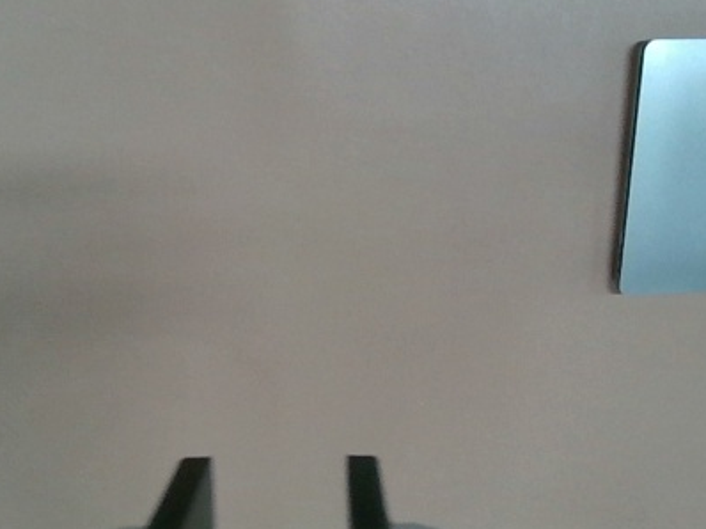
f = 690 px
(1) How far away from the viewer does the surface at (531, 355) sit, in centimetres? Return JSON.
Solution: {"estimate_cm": 61.1}
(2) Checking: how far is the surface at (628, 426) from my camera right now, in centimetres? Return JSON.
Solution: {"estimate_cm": 64.9}
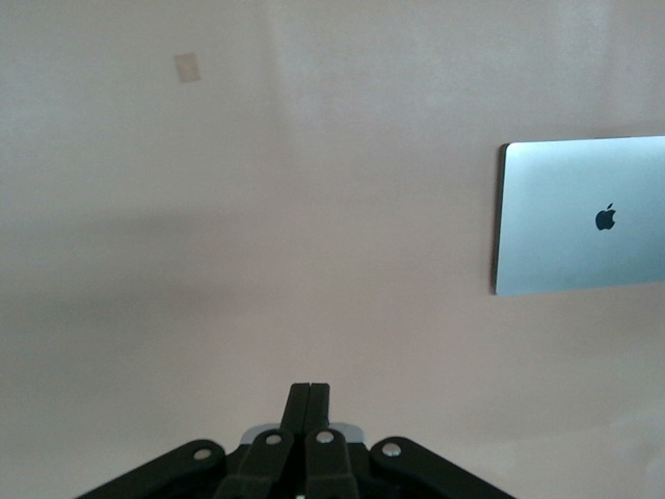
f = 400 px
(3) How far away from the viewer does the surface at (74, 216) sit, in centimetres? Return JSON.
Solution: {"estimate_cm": 48.0}
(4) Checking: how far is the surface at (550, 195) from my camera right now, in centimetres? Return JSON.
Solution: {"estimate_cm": 53.8}
